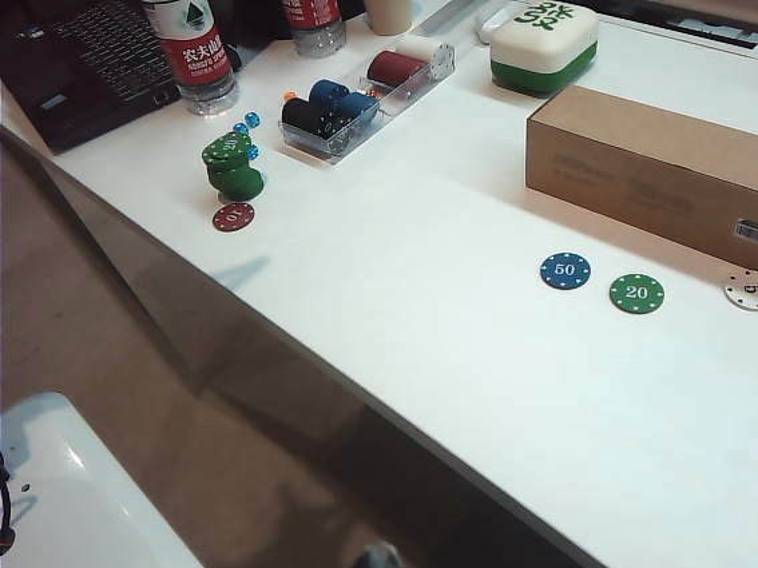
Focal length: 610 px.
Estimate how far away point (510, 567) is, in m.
1.020
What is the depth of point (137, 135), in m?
0.694
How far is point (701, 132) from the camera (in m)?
0.460
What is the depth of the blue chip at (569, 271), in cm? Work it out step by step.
Actual span ≈ 3.8 cm
Opposite edges: (540, 271), (590, 271)
Apparent span = 590 − 540 = 50 px
Distance from the camera = focal length × actual span / apparent span = 610 × 3.8 / 50 = 46.4 cm
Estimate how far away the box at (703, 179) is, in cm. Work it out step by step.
Actual span ≈ 8.9 cm
Opposite edges: (680, 242), (724, 127)
Apparent span = √((724 − 680)² + (242 − 127)²) = 123 px
Distance from the camera = focal length × actual span / apparent span = 610 × 8.9 / 123 = 44.1 cm
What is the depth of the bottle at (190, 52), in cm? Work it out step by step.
Actual span ≈ 6.0 cm
Opposite edges: (168, 61), (221, 41)
Apparent span = √((221 − 168)² + (61 − 41)²) = 57 px
Distance from the camera = focal length × actual span / apparent span = 610 × 6.0 / 57 = 64.2 cm
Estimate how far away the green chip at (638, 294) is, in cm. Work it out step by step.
Actual span ≈ 3.8 cm
Opposite edges: (610, 294), (663, 294)
Apparent span = 663 − 610 = 53 px
Distance from the camera = focal length × actual span / apparent span = 610 × 3.8 / 53 = 43.7 cm
